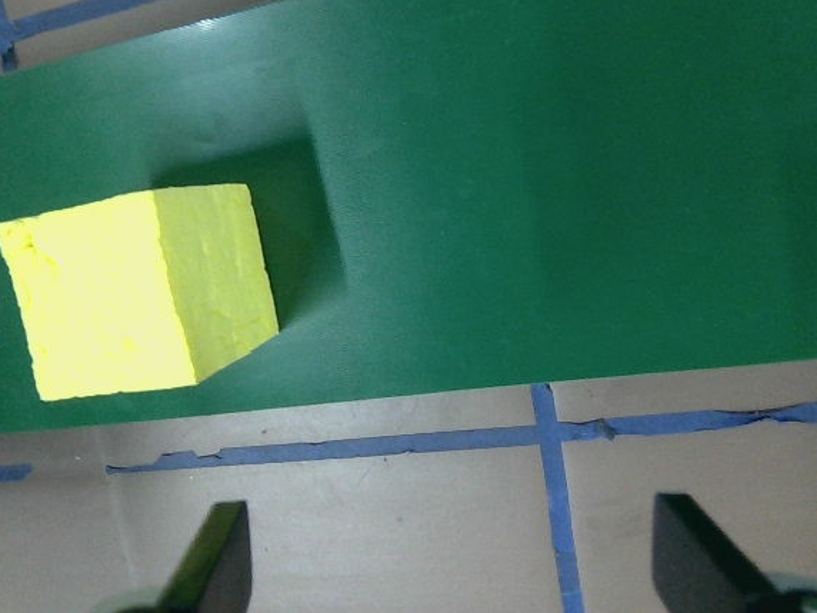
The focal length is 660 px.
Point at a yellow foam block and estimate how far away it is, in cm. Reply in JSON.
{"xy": [142, 287], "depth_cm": 20.0}
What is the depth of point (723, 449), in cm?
30.1
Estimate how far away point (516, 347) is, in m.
0.241
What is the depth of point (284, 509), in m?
0.362
